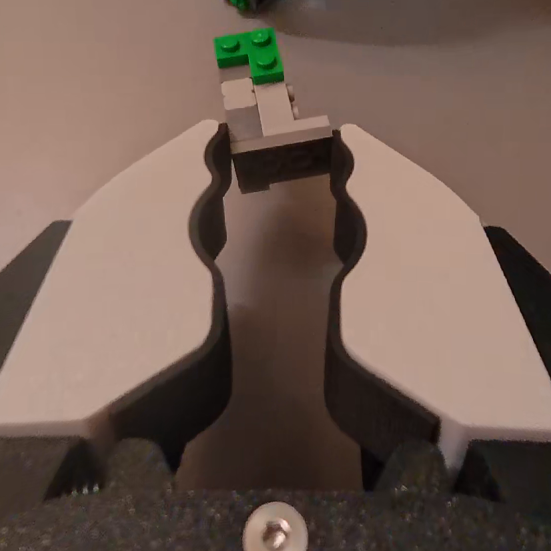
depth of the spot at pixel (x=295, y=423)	15.5 centimetres
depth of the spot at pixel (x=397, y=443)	7.4 centimetres
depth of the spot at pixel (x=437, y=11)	18.9 centimetres
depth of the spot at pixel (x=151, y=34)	18.8 centimetres
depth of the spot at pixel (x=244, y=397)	15.6 centimetres
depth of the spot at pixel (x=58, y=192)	17.2 centimetres
